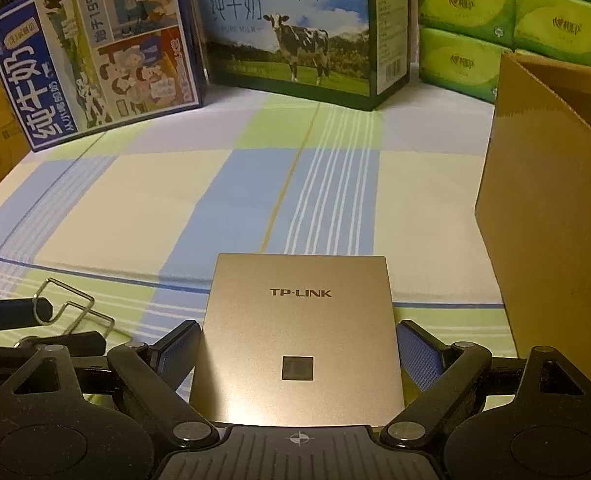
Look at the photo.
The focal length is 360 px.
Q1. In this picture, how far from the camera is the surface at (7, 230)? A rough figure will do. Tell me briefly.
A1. Maybe 31 cm.

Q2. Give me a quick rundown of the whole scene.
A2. A flat square TP-LINK device sits between the black gripper jaws on a table with a plaid cloth. An open box stands on the right and some bent metal wire clips are on the left. Printed cartons, one with a cow on it, and a stack of soft packs are at the back.

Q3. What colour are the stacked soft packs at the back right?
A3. Bright green

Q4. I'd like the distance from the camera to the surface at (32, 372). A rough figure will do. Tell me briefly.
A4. Somewhere near 7 cm.

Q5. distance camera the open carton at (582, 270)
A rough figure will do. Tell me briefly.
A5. Its depth is about 11 cm.

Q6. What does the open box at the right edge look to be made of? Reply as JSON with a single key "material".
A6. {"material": "cardboard"}

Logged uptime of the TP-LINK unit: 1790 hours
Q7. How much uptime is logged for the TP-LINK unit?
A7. The TP-LINK unit has 1790 hours of logged uptime.

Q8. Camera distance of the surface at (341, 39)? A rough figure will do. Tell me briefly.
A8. 34 cm from the camera.

